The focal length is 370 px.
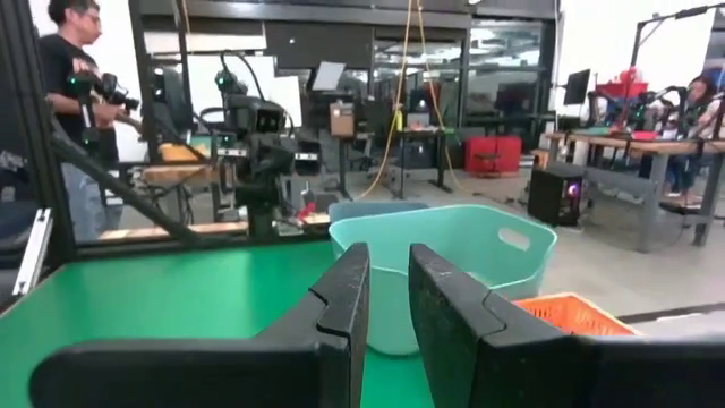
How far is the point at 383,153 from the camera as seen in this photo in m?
4.625

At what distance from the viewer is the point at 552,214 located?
3357mm

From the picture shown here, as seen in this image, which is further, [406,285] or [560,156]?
[560,156]

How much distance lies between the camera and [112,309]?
51.7 centimetres

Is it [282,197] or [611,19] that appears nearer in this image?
[282,197]

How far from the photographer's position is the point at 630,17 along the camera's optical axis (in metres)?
4.330

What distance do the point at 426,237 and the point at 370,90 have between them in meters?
4.385

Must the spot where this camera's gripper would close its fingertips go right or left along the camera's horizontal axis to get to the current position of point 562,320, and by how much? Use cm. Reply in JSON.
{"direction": "right", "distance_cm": 23.2}

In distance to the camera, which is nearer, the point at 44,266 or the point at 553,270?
the point at 44,266

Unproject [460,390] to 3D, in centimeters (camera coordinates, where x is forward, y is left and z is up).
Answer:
(6.9, -1.9, -3.6)

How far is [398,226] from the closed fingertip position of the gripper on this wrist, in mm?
454

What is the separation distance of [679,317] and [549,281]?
2.093 ft

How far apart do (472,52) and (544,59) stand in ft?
3.718

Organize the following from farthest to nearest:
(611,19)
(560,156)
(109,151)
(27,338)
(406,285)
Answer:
(611,19), (560,156), (109,151), (27,338), (406,285)

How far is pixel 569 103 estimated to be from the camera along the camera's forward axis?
3688mm

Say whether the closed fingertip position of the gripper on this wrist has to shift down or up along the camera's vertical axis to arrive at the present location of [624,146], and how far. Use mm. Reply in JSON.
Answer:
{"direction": "up", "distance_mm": 439}

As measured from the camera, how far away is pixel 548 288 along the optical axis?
2.262m

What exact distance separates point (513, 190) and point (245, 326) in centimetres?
444.4

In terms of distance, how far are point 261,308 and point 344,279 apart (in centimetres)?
48.0

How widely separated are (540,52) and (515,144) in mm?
1346

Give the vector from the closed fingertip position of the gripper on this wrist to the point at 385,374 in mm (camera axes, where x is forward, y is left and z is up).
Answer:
(284, -16, -166)

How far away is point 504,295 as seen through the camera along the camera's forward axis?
0.430 metres

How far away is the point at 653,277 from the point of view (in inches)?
93.66

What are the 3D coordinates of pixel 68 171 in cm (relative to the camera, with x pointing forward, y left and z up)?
(66.2, 53.0, 5.5)

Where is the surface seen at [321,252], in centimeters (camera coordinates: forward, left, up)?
(72.3, 7.7, -9.8)

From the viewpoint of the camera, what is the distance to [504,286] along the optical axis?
42.7 cm

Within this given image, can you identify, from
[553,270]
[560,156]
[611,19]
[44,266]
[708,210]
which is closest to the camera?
[44,266]
